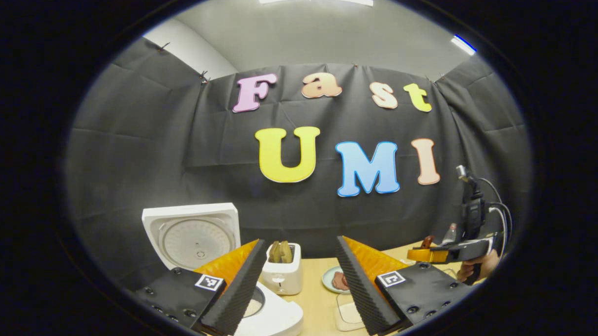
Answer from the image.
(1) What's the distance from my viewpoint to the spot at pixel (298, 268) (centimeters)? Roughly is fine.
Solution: 44
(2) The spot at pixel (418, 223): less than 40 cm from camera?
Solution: no
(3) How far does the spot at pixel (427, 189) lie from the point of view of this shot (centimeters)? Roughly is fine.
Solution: 72
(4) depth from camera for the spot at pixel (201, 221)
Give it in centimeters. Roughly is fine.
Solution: 31
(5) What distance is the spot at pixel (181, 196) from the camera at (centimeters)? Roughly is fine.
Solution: 76
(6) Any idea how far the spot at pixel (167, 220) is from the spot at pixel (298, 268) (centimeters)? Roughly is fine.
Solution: 44
